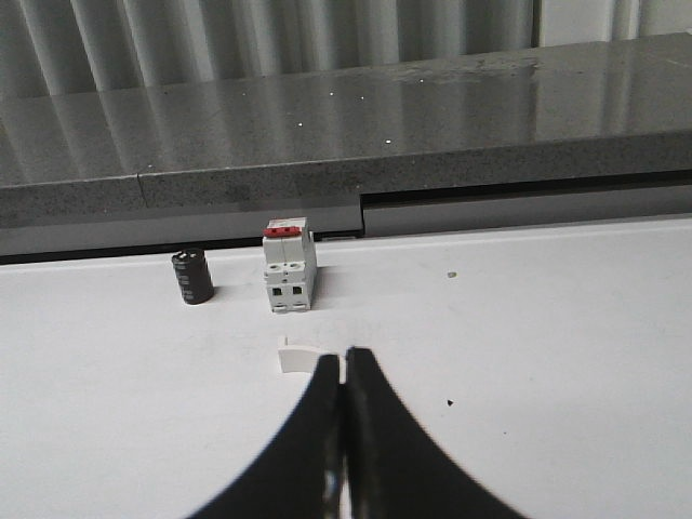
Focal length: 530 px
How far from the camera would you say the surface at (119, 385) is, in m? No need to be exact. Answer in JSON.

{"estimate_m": 0.41}

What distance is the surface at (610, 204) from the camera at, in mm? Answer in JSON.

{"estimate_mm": 565}

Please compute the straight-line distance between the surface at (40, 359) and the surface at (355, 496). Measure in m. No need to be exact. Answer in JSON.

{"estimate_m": 0.45}

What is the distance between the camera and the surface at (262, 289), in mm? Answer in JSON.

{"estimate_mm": 521}

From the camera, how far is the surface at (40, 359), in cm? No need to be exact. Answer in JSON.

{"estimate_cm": 46}

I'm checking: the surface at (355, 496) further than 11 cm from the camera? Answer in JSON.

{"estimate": false}

